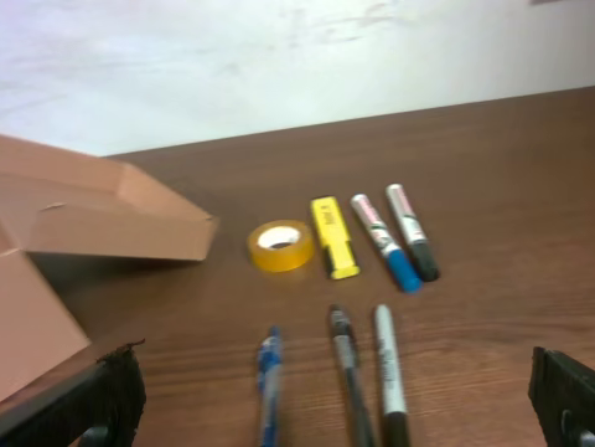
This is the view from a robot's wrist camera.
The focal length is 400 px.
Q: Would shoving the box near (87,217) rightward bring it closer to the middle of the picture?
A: yes
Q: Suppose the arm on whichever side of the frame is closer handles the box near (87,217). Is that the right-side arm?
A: no
